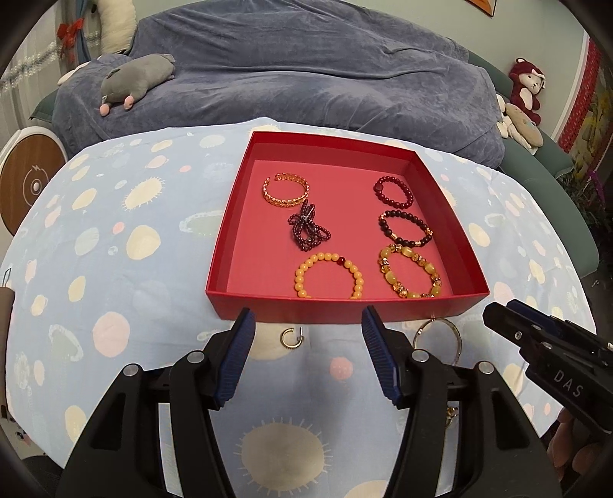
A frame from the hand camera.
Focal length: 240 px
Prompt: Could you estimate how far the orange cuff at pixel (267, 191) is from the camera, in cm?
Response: Around 28.3 cm.

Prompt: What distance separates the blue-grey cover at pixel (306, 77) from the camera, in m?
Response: Approximately 0.819 m.

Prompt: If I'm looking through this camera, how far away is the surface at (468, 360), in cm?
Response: Looks like 17.7 cm.

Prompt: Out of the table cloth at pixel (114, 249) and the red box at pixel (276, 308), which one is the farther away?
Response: The table cloth, by depth.

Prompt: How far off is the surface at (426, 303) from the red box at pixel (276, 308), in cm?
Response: Looks like 11.6 cm.

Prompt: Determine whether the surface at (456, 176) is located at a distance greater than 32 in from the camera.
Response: no

